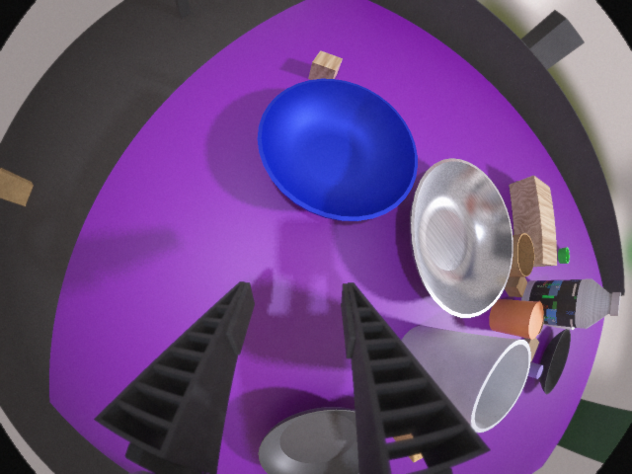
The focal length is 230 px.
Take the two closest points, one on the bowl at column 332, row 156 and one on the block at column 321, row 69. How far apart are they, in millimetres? 33 millimetres
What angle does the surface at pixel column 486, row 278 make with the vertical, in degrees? 39°
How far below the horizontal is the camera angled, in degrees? 77°
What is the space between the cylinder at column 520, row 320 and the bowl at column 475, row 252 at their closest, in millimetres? 47 millimetres
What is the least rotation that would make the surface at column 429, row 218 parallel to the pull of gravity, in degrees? 86°
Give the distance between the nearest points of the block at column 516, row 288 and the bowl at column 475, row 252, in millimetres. 56 millimetres
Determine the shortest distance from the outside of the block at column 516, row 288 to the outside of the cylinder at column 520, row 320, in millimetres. 12 millimetres
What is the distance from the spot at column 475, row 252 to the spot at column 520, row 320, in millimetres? 102 millimetres
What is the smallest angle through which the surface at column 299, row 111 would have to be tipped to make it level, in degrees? 49°
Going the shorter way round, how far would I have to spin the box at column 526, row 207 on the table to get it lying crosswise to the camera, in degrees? 84°
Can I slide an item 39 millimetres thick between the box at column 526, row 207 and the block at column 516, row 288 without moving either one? No
